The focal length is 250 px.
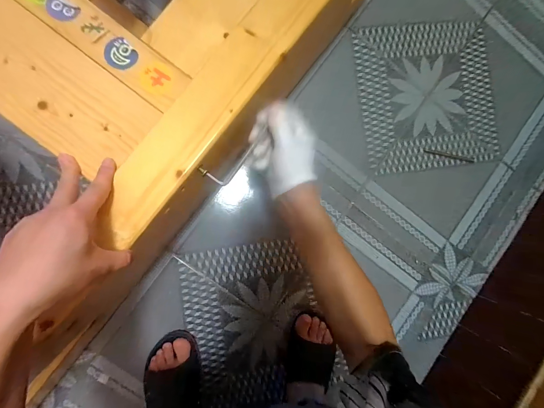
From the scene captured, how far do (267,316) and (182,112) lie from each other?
418mm

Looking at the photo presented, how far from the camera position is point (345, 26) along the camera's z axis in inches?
21.31

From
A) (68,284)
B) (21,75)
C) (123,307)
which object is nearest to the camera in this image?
(68,284)

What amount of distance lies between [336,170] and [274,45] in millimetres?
289

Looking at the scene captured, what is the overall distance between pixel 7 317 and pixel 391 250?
1.925ft

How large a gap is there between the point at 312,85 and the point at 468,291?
584 millimetres

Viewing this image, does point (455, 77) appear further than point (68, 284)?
Yes

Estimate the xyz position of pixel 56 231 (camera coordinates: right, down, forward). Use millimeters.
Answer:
(-191, 25, 225)

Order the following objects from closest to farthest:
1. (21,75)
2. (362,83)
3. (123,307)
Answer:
1. (21,75)
2. (123,307)
3. (362,83)

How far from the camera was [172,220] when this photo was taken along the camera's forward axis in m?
0.501

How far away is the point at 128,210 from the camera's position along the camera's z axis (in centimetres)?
28.9

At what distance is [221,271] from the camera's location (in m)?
0.512

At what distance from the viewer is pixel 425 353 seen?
1.837 feet

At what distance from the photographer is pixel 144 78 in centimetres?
30.6

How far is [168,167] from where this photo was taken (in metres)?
0.295

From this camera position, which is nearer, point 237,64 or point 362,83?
point 237,64

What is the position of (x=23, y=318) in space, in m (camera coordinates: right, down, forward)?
(-0.188, 0.087, 0.192)

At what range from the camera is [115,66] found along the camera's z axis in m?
0.303

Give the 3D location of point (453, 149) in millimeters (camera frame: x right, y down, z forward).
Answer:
(413, -123, 575)

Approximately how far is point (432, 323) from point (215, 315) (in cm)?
48.1

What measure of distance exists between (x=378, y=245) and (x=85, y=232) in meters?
0.519

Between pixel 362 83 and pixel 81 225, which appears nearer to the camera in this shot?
pixel 81 225

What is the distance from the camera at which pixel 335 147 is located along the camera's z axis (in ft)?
1.774
